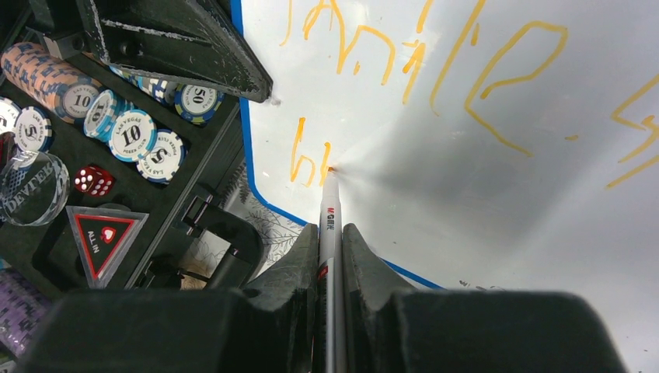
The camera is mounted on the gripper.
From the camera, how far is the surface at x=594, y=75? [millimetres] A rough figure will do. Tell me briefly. Approximately 107 mm.
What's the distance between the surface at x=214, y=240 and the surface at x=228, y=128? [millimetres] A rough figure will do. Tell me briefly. About 91 mm apart.
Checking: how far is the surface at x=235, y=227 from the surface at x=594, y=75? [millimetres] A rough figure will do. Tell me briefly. approx 223 mm
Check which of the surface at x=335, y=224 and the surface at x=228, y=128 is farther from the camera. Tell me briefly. The surface at x=228, y=128 is further.
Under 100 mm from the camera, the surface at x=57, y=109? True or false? False
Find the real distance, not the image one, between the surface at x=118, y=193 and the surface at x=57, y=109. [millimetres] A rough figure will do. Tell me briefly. ~78 mm
